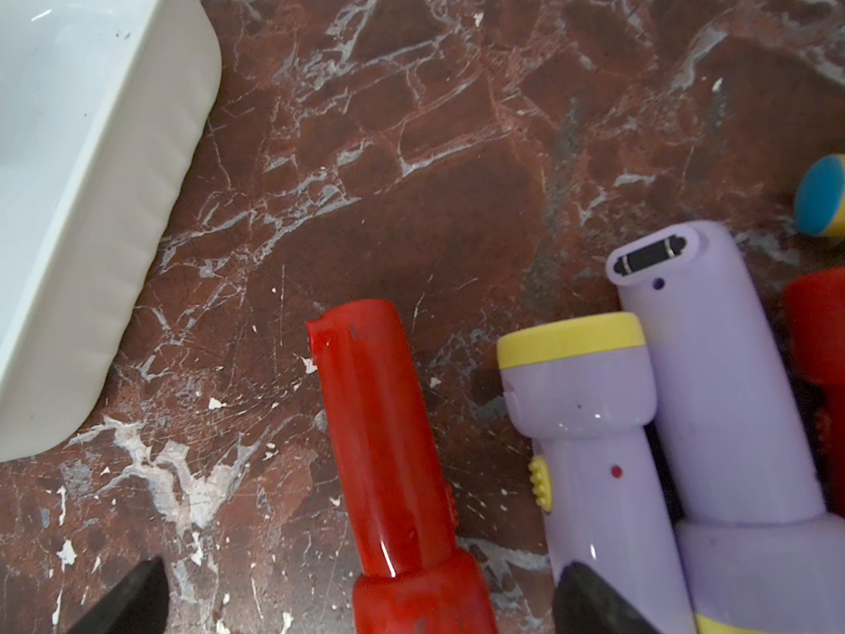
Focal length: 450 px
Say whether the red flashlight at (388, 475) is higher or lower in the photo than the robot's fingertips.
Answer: Higher
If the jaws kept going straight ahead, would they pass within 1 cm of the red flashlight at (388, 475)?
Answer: Nope
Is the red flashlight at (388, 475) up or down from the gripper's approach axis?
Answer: Down
